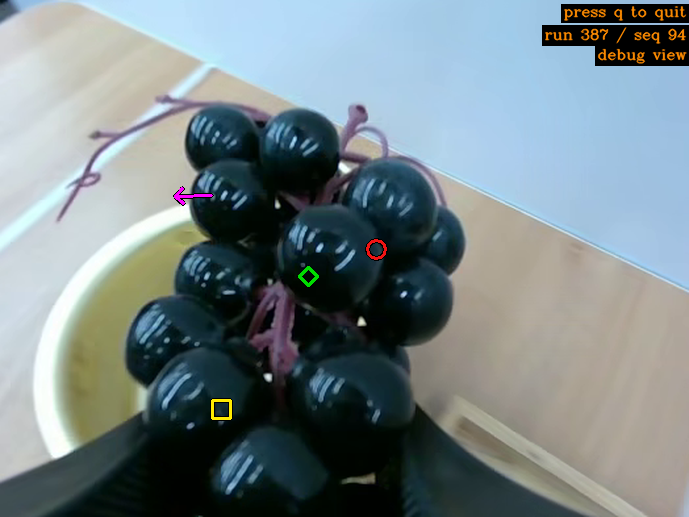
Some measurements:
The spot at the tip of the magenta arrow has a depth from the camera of 380 mm.
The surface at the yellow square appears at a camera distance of 88 mm.
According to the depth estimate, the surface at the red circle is 104 mm from the camera.
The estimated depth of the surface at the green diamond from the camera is 99 mm.
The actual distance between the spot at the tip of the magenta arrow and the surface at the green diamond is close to 309 mm.
